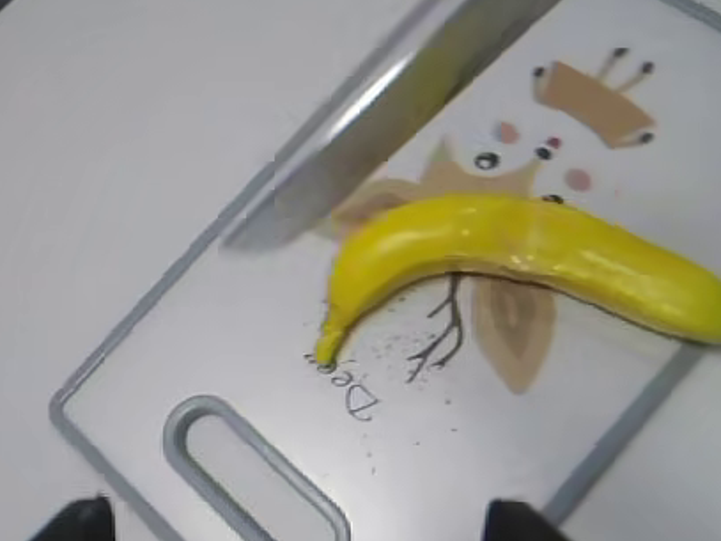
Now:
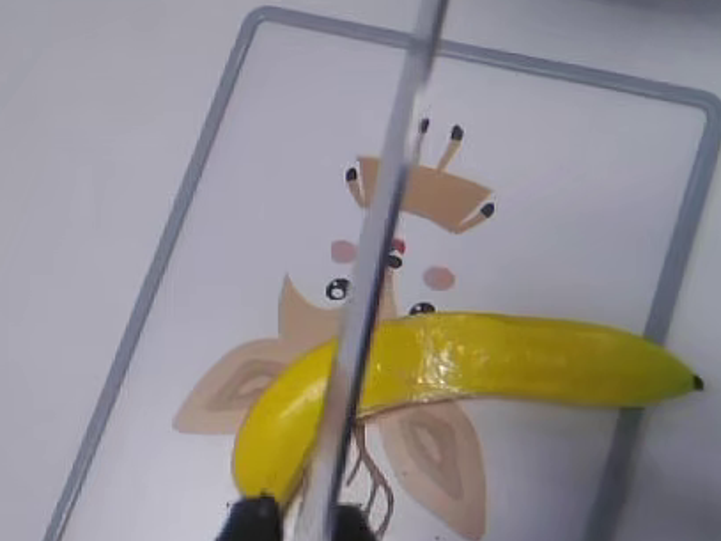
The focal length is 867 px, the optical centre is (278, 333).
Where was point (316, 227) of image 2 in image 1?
[489, 104]
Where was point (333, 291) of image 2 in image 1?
[482, 161]
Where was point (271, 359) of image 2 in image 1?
[402, 197]
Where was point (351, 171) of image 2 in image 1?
[539, 69]
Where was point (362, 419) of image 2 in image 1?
[462, 272]
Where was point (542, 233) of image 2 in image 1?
[684, 173]
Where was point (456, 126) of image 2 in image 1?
[649, 62]
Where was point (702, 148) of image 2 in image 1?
out of view
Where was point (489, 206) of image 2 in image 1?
[648, 135]
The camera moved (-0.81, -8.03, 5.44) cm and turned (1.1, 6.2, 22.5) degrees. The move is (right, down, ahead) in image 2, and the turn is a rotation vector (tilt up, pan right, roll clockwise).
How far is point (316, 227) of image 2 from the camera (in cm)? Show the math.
Match in image 1: (489, 104)
Lens distortion: small
With the camera's turn undone = (489, 104) rotated by (-1.1, -6.2, -22.5) degrees = (296, 80)
Shift in y = 80 − 227 = -147 px
Pixels from centre = 80 − 333 = -253 px
Depth = (focal length × move down − pixels from centre × move ahead) ÷ shift = (867 × (-8.03) − (-253) × 5.44) ÷ (-147) = (-6962.01 − (-1376.32)) ÷ (-147) = -5585.69 ÷ (-147) = 38.0 cm
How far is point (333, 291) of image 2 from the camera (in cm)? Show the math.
Match in image 1: (482, 161)
Lens distortion: small
With the camera's turn undone = (482, 161) rotated by (-1.1, -6.2, -22.5) degrees = (311, 135)
Shift in y = 135 − 291 = -156 px
Pixels from centre = 135 − 333 = -198 px
Depth = (focal length × move down − pixels from centre × move ahead) ÷ shift = (867 × (-8.03) − (-198) × 5.44) ÷ (-156) = (-6962.01 − (-1077.12)) ÷ (-156) = -5884.89 ÷ (-156) = 37.7 cm
